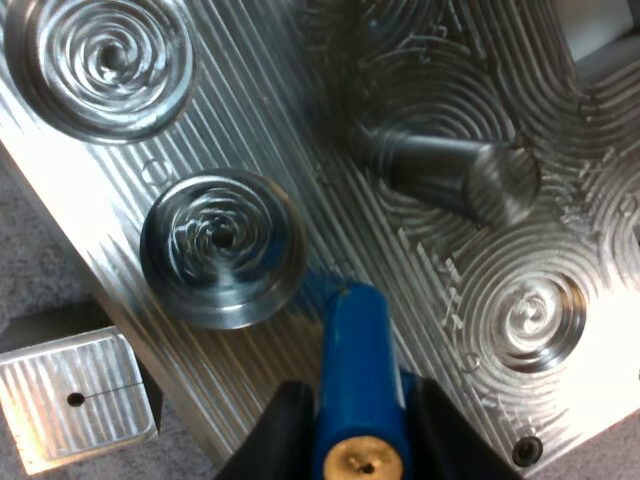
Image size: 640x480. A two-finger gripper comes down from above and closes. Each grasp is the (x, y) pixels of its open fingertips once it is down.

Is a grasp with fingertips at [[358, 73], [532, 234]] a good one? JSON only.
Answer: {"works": true}

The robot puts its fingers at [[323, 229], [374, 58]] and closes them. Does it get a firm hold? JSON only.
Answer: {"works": false, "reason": "slips"}

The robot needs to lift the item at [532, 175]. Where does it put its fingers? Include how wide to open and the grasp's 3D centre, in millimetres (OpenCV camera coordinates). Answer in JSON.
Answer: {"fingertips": [[417, 250], [466, 87]], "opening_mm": 40, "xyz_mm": [27, -19, 145]}

